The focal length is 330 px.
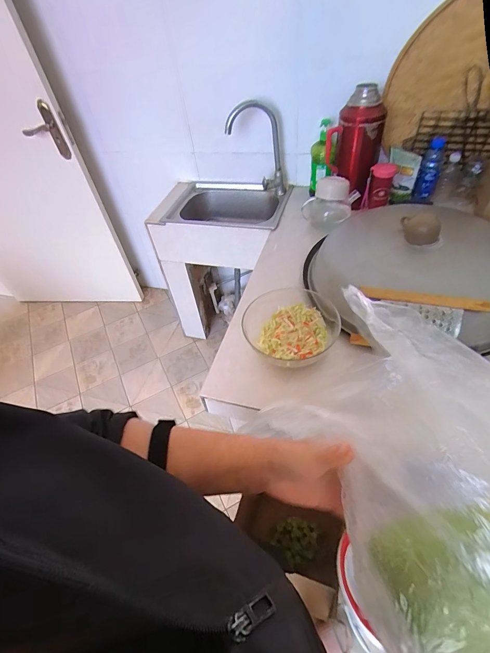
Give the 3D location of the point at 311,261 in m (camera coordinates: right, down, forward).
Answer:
(0.197, -0.193, 0.964)

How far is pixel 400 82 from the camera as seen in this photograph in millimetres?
1030

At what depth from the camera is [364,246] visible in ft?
2.768

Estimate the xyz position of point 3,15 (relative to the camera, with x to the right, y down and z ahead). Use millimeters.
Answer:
(-696, -899, 942)

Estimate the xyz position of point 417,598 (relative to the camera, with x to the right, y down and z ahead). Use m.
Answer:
(0.112, 0.176, 0.211)

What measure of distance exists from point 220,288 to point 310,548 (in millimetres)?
1180

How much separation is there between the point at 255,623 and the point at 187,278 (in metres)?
1.386

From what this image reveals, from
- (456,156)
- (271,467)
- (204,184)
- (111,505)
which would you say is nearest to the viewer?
(111,505)

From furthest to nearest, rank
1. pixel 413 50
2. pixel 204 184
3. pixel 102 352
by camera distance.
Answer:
pixel 102 352
pixel 204 184
pixel 413 50

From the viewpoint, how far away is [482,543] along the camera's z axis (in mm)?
194

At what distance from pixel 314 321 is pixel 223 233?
63.5cm

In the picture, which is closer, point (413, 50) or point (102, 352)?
point (413, 50)

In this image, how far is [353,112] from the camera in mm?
1015

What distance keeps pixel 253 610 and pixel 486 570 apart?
14.1cm

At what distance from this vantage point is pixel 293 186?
1321 millimetres

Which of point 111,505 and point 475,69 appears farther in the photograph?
point 475,69

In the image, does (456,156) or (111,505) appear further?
(456,156)

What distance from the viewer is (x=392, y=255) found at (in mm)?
796

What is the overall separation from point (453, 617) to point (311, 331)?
60.1 centimetres

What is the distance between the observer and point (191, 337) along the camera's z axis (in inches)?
67.02

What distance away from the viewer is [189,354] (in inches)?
66.82

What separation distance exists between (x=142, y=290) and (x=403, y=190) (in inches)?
59.05

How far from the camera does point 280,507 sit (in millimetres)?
1119
